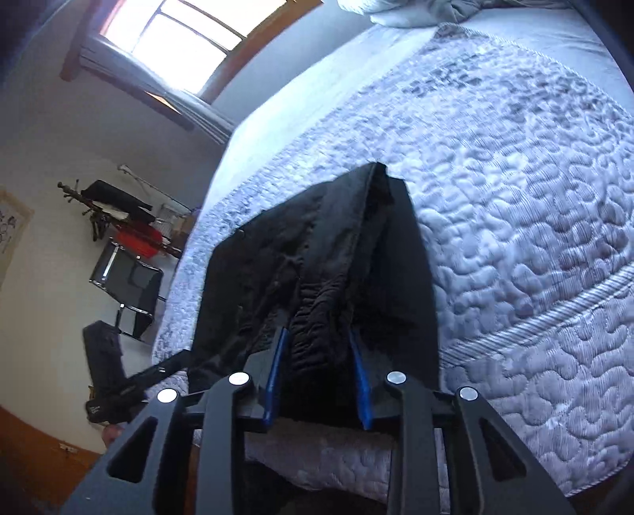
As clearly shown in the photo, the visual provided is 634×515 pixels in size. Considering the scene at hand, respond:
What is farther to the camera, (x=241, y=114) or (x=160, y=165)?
(x=160, y=165)

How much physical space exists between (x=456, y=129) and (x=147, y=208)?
2.27 metres

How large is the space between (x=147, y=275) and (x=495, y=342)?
7.281ft

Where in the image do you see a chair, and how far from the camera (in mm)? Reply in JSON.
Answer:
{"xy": [127, 285], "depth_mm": 1568}

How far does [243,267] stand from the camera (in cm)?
25.5

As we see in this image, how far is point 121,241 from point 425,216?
2376 millimetres

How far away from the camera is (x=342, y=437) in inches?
7.50

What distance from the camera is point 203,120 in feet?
5.26

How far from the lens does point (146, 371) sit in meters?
0.18

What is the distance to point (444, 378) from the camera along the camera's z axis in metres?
0.16

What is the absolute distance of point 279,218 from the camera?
0.23 metres

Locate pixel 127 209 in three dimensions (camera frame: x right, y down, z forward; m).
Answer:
(-1.652, -0.526, 1.591)

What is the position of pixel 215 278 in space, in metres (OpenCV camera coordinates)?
(-0.132, 0.011, 0.297)

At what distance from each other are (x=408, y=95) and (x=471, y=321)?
16.07 inches

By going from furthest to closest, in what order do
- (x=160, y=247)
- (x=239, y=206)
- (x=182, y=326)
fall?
1. (x=160, y=247)
2. (x=239, y=206)
3. (x=182, y=326)

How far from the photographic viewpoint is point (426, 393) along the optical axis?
0.213ft

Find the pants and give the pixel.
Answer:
[317, 258]

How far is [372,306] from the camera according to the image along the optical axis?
0.517ft

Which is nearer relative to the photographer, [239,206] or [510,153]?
[510,153]

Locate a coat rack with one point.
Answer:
(107,206)
